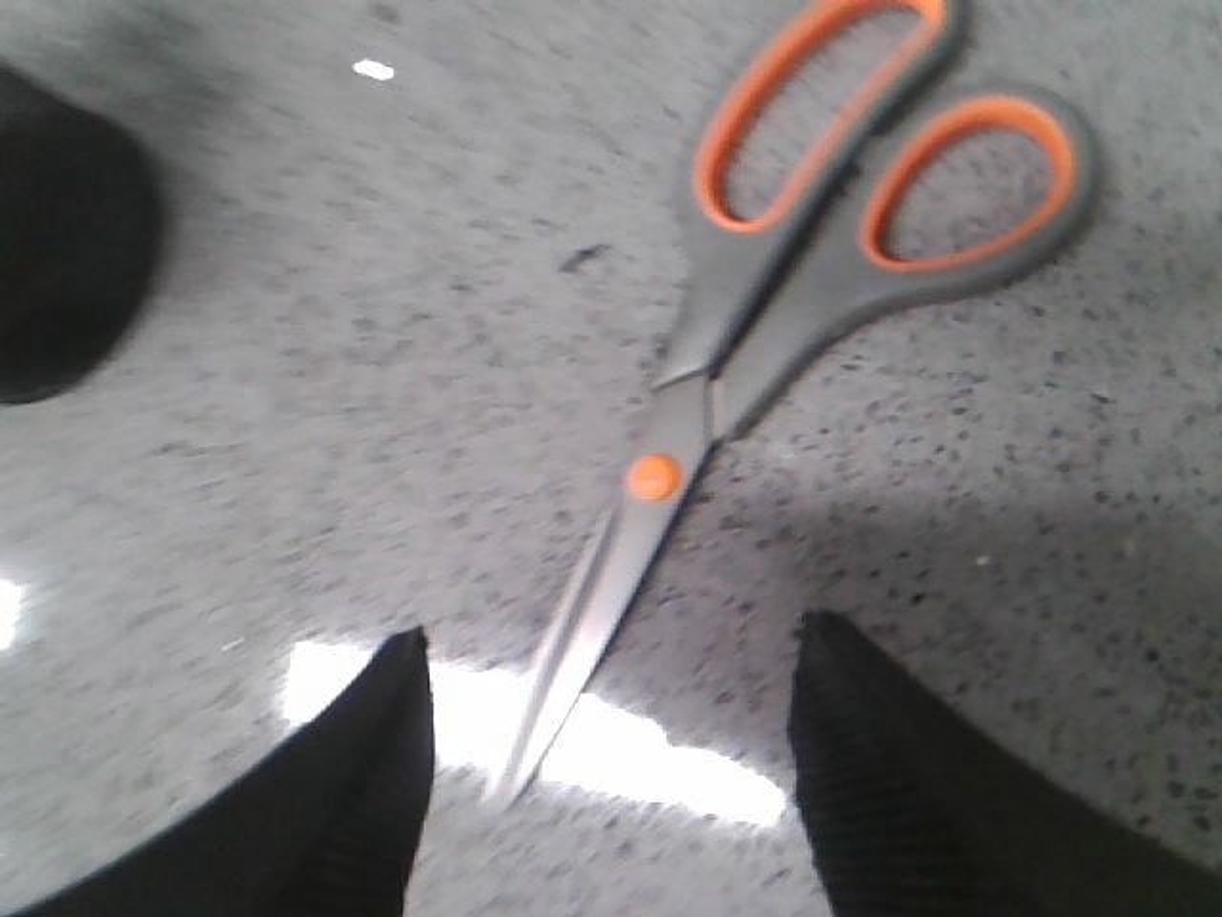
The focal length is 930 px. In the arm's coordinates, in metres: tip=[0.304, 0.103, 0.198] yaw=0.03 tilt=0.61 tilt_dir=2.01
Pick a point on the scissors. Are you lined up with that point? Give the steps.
Scissors: at (764, 325)
Spot straight below the gripper: (730, 658)
Gap right in the image: about 0.013 m
Gap up in the image: about 0.069 m
Image right, in the arm's axes = (cos(yaw), sin(yaw)) = (cos(0.03), sin(0.03)) = (1.000, 0.030)
Image up, in the arm's axes = (-sin(yaw), cos(yaw)) = (-0.030, 1.000)
Move = gap right * image right + gap up * image up = 0.013 * (1.000, 0.030) + 0.069 * (-0.030, 1.000) = (0.011, 0.069) m
Goal = tip + move = (0.304, 0.103) + (0.011, 0.069) = (0.315, 0.172) m
Distance to move = sqrt(0.011^2 + 0.069^2) = 0.070 m
Lined up (within 0.02 m)? 0.070 >= 0.02, so no
